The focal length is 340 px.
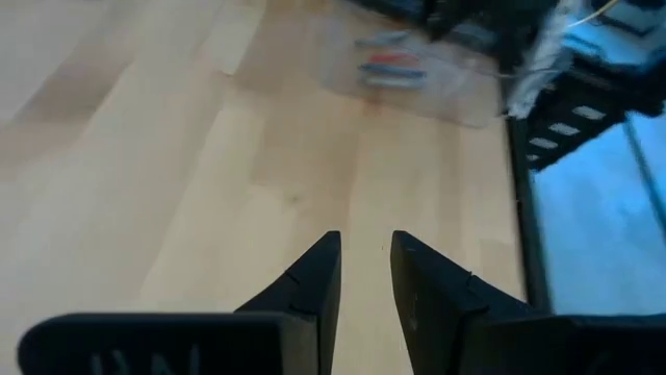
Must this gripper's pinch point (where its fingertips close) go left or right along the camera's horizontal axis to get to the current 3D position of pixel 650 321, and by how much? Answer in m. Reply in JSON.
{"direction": "right", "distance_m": 0.023}

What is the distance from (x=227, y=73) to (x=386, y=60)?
195 millimetres

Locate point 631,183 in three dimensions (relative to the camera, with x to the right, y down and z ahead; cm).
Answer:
(154.5, -3.8, 174.5)

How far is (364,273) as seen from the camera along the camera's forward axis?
0.954 ft

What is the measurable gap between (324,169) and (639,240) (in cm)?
190.8

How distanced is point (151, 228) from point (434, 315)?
25.1cm

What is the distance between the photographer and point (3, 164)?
25.1cm

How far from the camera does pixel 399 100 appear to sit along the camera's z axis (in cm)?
39.8

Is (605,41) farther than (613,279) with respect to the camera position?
Yes

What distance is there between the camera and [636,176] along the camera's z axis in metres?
1.789

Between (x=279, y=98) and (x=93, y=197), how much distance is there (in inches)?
7.45

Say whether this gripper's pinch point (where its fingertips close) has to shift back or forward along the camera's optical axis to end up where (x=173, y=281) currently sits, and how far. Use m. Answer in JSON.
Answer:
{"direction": "forward", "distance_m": 0.138}

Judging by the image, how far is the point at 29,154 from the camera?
25.9 centimetres

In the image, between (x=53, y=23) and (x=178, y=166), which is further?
(x=53, y=23)

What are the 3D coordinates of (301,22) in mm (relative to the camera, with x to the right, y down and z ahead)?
(-43, -209, 416)

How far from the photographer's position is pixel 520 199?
14.91 inches

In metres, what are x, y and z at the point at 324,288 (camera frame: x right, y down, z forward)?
(-0.002, 0.020, 0.068)

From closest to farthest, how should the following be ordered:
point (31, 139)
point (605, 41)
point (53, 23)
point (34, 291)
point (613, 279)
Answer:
point (34, 291), point (31, 139), point (53, 23), point (613, 279), point (605, 41)

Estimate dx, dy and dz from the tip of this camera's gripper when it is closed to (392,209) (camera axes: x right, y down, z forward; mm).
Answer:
(45, -1, 219)

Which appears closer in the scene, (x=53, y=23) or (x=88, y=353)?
(x=88, y=353)

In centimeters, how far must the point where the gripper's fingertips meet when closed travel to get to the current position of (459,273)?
3.9

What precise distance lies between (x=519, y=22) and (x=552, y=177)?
1546mm

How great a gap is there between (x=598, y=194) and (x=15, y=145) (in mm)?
2059

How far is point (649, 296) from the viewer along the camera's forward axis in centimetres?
141.8

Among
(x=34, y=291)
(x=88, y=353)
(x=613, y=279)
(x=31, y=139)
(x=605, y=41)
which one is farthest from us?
(x=605, y=41)

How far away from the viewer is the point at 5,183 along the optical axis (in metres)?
0.246

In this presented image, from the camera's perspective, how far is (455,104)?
1.380 feet
